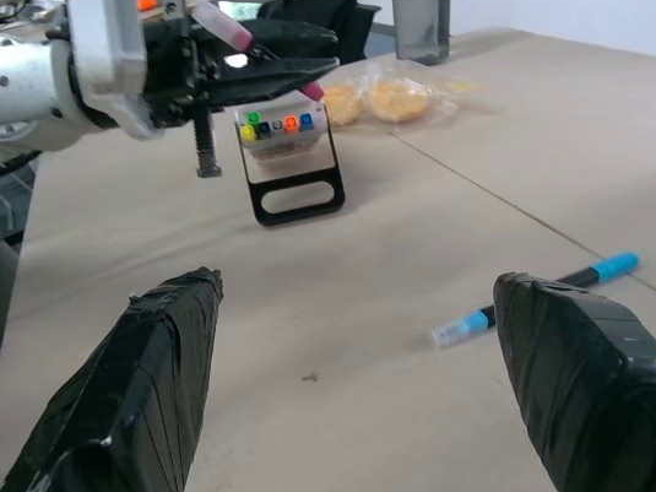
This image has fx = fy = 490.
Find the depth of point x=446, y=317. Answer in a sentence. The camera is separated from point x=446, y=317 by 281 mm.
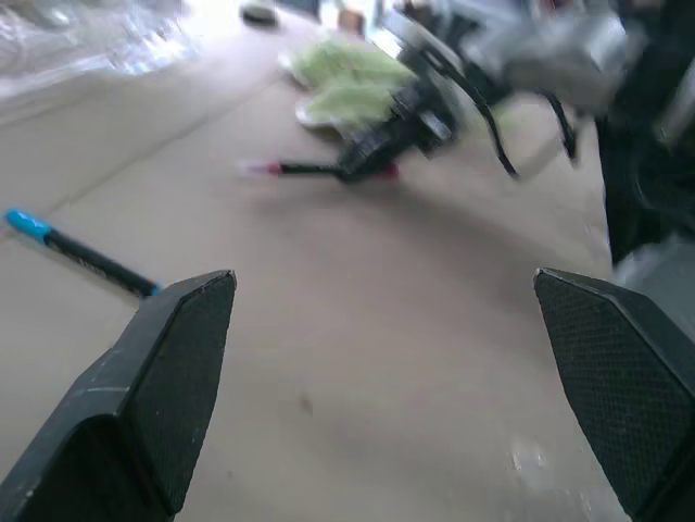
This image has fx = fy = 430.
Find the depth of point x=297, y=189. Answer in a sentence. The camera is separated from point x=297, y=189 by 324 mm.
